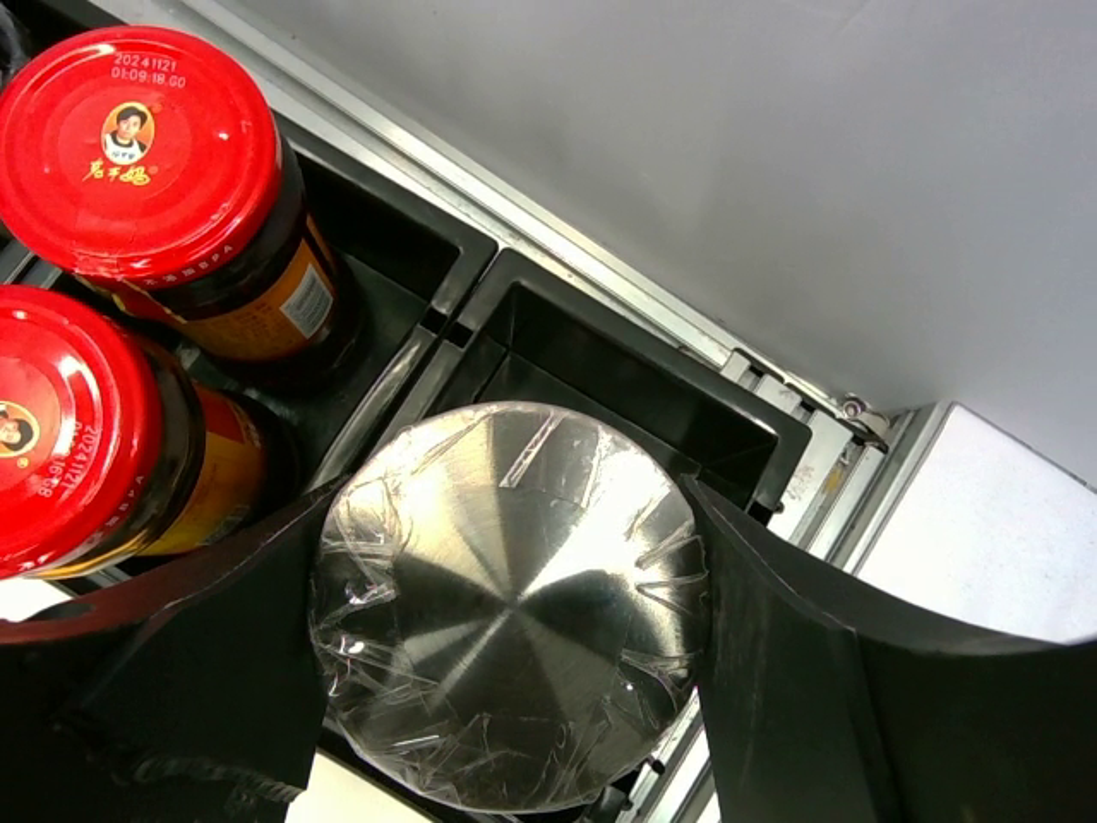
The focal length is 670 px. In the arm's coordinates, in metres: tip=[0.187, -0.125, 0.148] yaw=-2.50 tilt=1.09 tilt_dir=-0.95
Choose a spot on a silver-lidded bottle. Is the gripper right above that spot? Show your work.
Silver-lidded bottle: at (515, 600)
Spot straight below the gripper: (520, 496)
Offset right in the image ≈ -0.001 m
Offset up in the image ≈ -0.020 m
Image right, in the arm's axes = (cos(yaw), sin(yaw)) = (cos(-2.50), sin(-2.50)) = (-0.801, -0.598)
Image up, in the arm's axes = (-sin(yaw), cos(yaw)) = (0.598, -0.801)
Move = offset right · image right + offset up · image up = -0.001 · (-0.801, -0.598) + (-0.020) · (0.598, -0.801) = (-0.011, 0.017) m
New position = tip + move = (0.187, -0.125) + (-0.011, 0.017) = (0.176, -0.108) m
Length of the move = √((-0.011)² + 0.017²) = 0.02025 m
Lined up (within 0.02 m)? 0.02025 ≥ 0.02, so no
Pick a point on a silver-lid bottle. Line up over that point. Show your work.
Silver-lid bottle: at (515, 686)
Spot straight below the gripper: (520, 496)
Offset right in the image ≈ -0.001 m
Offset up in the image ≈ -0.034 m
Image right, in the arm's axes = (cos(yaw), sin(yaw)) = (cos(-2.50), sin(-2.50)) = (-0.801, -0.598)
Image up, in the arm's axes = (-sin(yaw), cos(yaw)) = (0.598, -0.801)
Move = offset right · image right + offset up · image up = -0.001 · (-0.801, -0.598) + (-0.034) · (0.598, -0.801) = (-0.020, 0.028) m
New position = tip + move = (0.187, -0.125) + (-0.020, 0.028) = (0.167, -0.097) m
Length of the move = √((-0.020)² + 0.028²) = 0.034 m
Already lined up (within 0.02 m)? 0.034 ≥ 0.02, so no
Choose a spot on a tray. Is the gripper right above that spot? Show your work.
Tray: at (600, 369)
Spot straight below the gripper: (520, 496)
Offset right in the image ≈ 0.030 m
Offset up in the image ≈ 0.056 m
Image right, in the arm's axes = (cos(yaw), sin(yaw)) = (cos(-2.50), sin(-2.50)) = (-0.801, -0.598)
Image up, in the arm's axes = (-sin(yaw), cos(yaw)) = (0.598, -0.801)
Move = offset right · image right + offset up · image up = 0.030 · (-0.801, -0.598) + 0.056 · (0.598, -0.801) = (0.009, -0.063) m
New position = tip + move = (0.187, -0.125) + (0.009, -0.063) = (0.196, -0.188) m
Length of the move = √(0.009² + (-0.063)²) = 0.064 m
Lined up (within 0.02 m)? 0.064 ≥ 0.02, so no
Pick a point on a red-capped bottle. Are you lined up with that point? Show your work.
Red-capped bottle: at (137, 155)
Spot straight below the gripper: (520, 496)
Offset right in the image ≈ -0.092 m
Offset up in the image ≈ 0.079 m
Image right, in the arm's axes = (cos(yaw), sin(yaw)) = (cos(-2.50), sin(-2.50)) = (-0.801, -0.598)
Image up, in the arm's axes = (-sin(yaw), cos(yaw)) = (0.598, -0.801)
Move = offset right · image right + offset up · image up = -0.092 · (-0.801, -0.598) + 0.079 · (0.598, -0.801) = (0.121, -0.008) m
New position = tip + move = (0.187, -0.125) + (0.121, -0.008) = (0.308, -0.133) m
Length of the move = √(0.121² + (-0.008)²) = 0.121 m
Lined up (within 0.02 m)? 0.121 ≥ 0.02, so no
